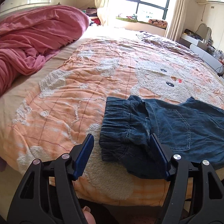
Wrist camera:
What's the camera depth reading for the point at (189,73)? Report lengths in centimetres. Reply in plain English.
Answer:
I'd estimate 42.8 cm.
The point at (68,61) vs the point at (180,142), which is nearer the lens? Reply in plain English.
Answer:
Going with the point at (180,142).
Let me know the depth of the point at (63,93). Report lengths in centimetres. Reply in plain English.
Answer:
Its depth is about 25.2 cm.
Is the point at (66,65) or the point at (136,30) the nearer one? Reply in plain English.
Answer:
The point at (66,65) is closer to the camera.
How far would I have to move to get from the point at (133,90) to the point at (68,61) in a straight line? Report lengths in centimetres. Reply in plain English.
Answer:
It comes to 31.5 cm.
